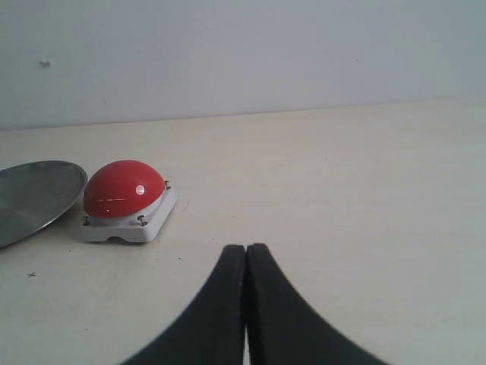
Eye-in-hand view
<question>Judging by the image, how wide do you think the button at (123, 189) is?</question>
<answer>102 mm</answer>
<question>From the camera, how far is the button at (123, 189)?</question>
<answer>401 mm</answer>
